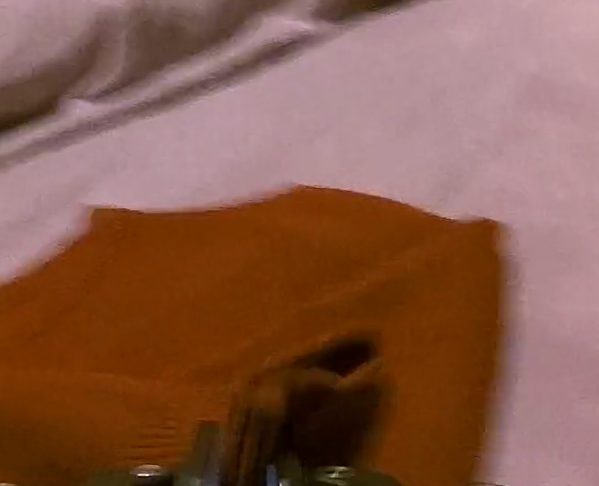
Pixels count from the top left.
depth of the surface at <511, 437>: 6.9 inches.
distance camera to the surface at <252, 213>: 11.1 inches.
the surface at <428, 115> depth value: 12.9 inches.
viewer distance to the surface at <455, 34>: 15.5 inches.
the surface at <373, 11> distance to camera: 18.6 inches.
